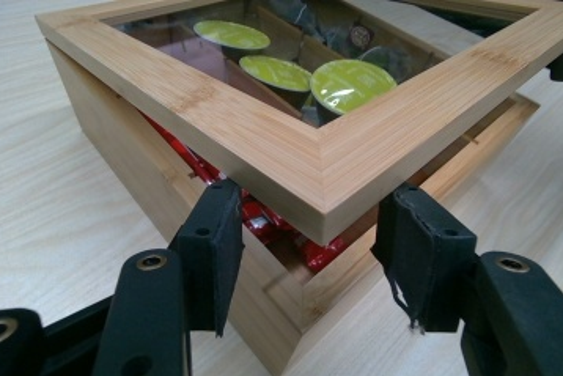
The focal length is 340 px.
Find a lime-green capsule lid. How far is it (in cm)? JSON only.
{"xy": [228, 35], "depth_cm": 23.2}
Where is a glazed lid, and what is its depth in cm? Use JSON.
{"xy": [348, 82], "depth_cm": 20.3}
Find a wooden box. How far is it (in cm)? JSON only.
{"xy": [321, 172], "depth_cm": 8.2}
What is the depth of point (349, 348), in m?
0.183
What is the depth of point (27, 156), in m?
0.240
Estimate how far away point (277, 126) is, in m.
0.095
